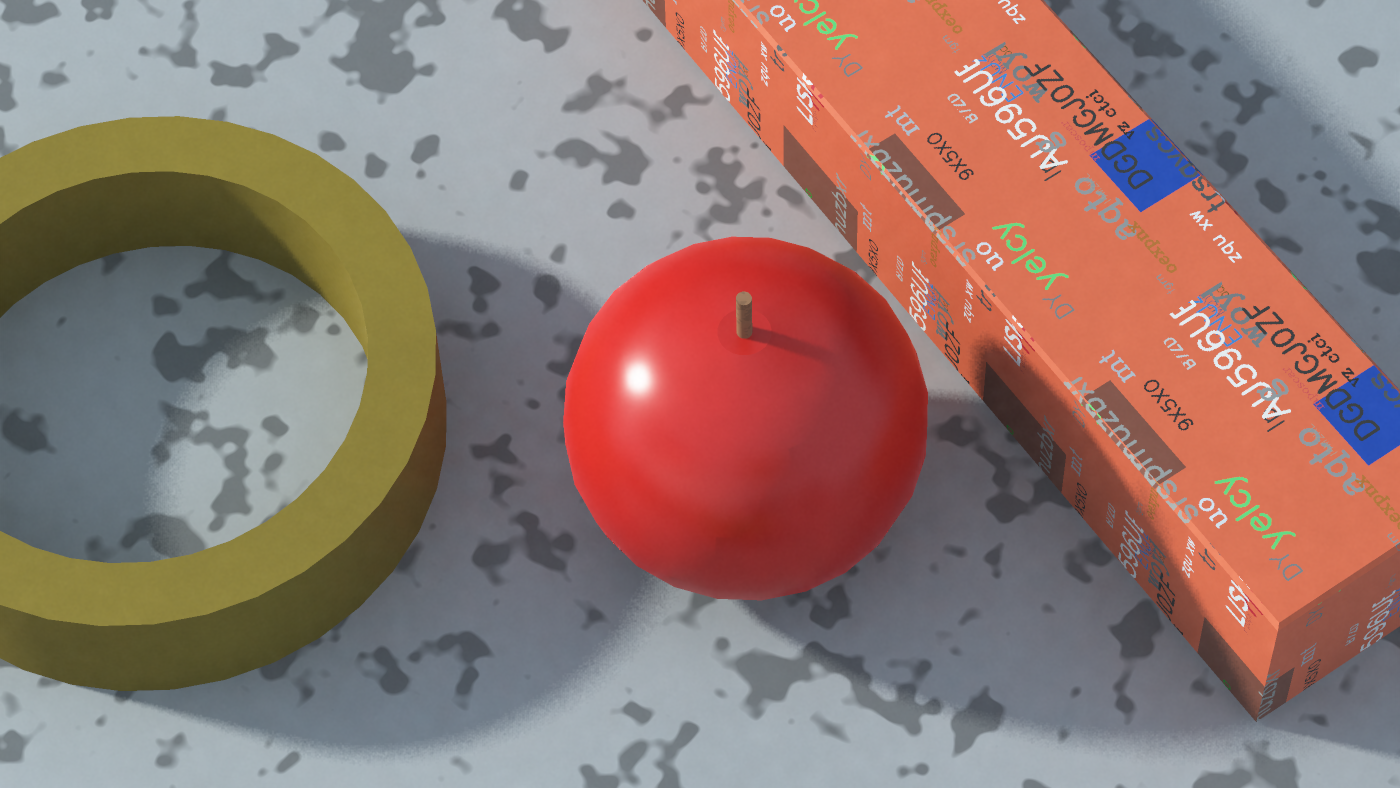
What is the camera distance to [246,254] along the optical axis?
70.2 cm

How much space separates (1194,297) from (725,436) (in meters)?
0.086

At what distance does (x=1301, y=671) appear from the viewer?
0.647m

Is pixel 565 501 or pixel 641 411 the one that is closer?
pixel 641 411

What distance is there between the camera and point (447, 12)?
72.8 centimetres

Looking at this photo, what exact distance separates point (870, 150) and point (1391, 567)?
0.112 m

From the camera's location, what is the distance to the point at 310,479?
0.680 m

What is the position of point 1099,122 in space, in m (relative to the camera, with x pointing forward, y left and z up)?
(0.672, -0.067, 0.046)

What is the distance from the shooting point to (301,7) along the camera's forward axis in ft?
2.394

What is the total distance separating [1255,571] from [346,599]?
15.0 cm

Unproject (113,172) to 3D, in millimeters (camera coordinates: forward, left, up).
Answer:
(683, 101, 38)

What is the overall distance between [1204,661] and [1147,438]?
0.043 metres

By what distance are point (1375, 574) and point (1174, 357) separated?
0.049m

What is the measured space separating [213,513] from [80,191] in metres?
0.061

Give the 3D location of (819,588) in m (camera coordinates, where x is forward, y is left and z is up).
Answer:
(0.668, -0.020, -0.033)

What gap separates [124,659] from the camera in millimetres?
650

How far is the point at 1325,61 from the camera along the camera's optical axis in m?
0.719

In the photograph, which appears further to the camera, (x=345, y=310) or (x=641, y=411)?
(x=345, y=310)

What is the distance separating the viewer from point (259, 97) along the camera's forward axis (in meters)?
0.720

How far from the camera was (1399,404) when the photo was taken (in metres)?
0.643

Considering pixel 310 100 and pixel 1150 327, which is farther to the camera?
pixel 310 100
